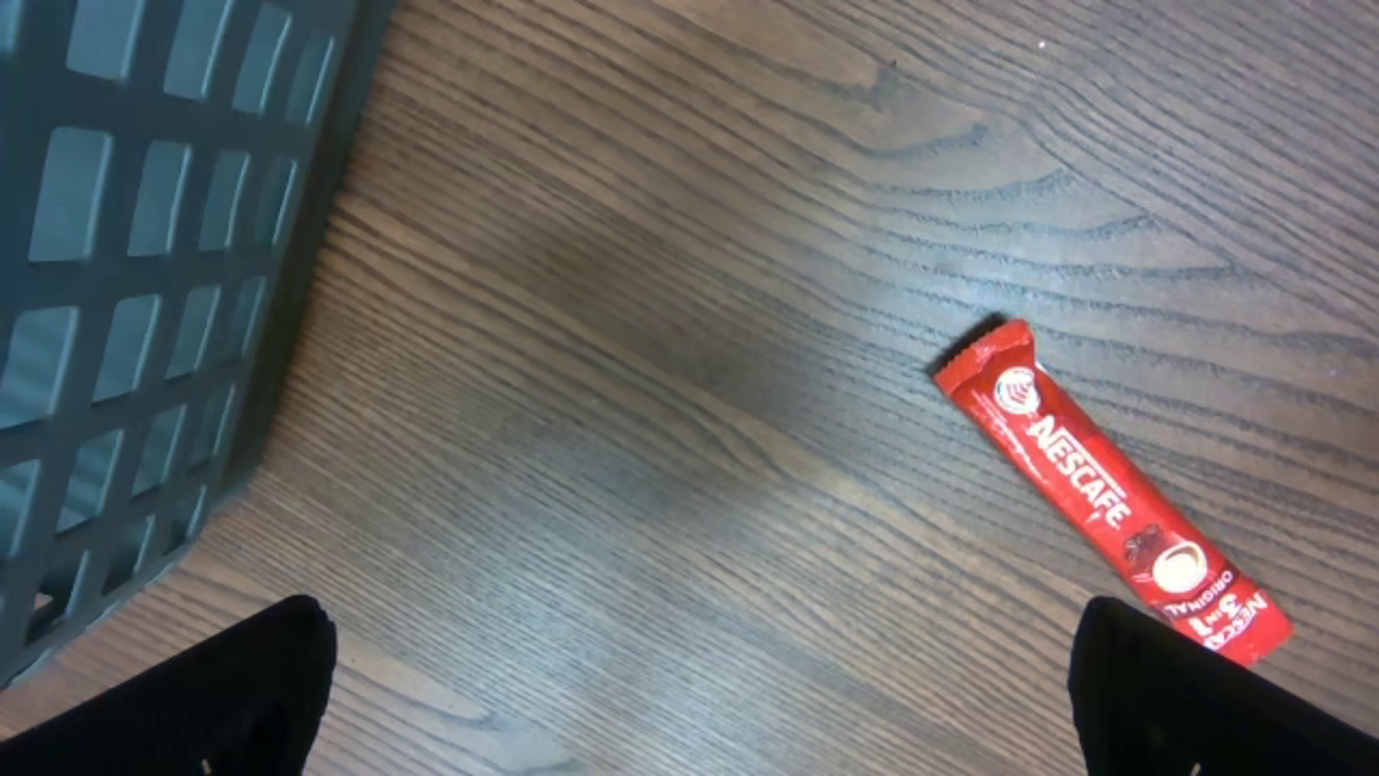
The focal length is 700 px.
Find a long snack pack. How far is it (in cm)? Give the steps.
Location: (1203, 596)
Edges: (974, 345), (1255, 661)
Size in pixels = sqrt((1255 - 974)^2 + (661 - 345)^2) = 423 px
Physical size ≈ 14.9 cm
Depth = focal length * physical size / size in pixels = 700 * 14.9 / 423 = 24.7 cm
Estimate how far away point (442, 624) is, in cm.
28.1
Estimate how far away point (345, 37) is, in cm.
20.2
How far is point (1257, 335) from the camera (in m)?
0.231
